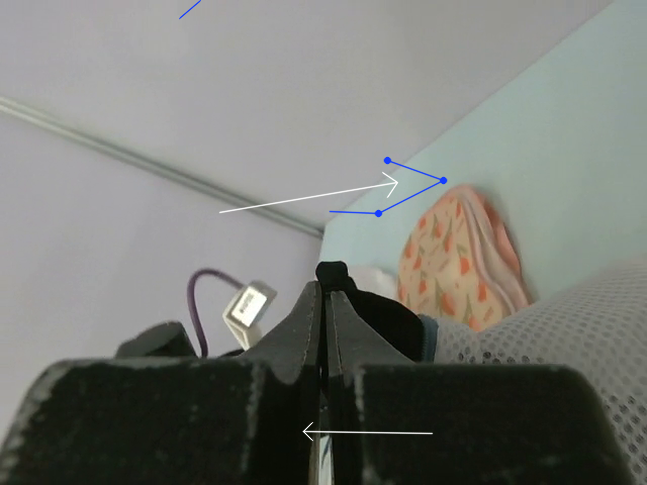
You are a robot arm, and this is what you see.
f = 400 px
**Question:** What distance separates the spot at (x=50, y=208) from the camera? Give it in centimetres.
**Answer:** Around 82.4 centimeters

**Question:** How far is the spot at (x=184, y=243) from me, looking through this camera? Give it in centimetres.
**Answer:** Around 93.2 centimeters

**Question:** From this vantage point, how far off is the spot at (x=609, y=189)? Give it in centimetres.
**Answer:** Around 38.6 centimeters

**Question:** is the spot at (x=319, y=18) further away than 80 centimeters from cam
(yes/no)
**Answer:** No

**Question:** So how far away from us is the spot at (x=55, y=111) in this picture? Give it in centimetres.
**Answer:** Around 84.9 centimeters

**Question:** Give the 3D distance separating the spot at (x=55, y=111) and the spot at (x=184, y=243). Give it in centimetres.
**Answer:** Around 39.1 centimeters

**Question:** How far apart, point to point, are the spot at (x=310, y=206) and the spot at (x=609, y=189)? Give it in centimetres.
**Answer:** Around 70.2 centimeters

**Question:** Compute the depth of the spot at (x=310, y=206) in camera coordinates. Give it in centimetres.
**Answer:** Around 100.9 centimeters

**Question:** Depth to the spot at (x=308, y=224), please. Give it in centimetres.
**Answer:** Around 108.5 centimeters

